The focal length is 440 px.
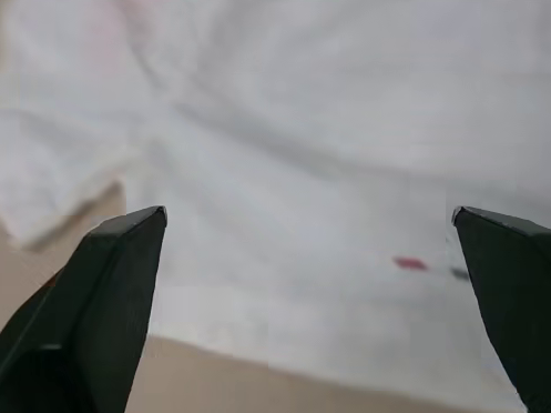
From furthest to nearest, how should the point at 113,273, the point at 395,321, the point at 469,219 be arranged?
the point at 395,321
the point at 469,219
the point at 113,273

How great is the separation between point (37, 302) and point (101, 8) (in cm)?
30.1

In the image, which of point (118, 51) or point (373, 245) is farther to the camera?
point (118, 51)

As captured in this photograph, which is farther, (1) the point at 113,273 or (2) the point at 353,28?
(2) the point at 353,28

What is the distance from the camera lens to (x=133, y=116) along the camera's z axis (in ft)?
0.88

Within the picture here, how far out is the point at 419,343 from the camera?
0.18 meters

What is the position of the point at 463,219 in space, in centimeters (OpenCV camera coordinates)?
(4.3, 0.3, 10.1)

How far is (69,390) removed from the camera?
0.06 m

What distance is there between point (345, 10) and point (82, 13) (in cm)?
19.6

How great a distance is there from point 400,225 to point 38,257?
23.1cm

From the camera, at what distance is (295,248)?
0.707ft

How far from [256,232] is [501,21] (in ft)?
0.52

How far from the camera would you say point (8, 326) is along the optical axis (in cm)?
6.2

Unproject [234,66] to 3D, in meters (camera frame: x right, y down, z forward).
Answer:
(-0.025, -0.084, 0.261)

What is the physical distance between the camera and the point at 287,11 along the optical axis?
10.20 inches

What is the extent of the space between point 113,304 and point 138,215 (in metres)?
0.03

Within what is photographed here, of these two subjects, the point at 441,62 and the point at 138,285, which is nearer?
the point at 138,285

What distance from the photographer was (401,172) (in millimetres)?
205

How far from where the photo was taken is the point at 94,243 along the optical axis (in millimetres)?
75

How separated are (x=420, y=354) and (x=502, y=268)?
0.11 metres

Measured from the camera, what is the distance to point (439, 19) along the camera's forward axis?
0.724 feet

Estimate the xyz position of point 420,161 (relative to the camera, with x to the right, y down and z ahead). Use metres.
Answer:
(0.067, -0.021, 0.203)

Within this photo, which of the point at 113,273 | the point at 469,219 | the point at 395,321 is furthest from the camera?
the point at 395,321
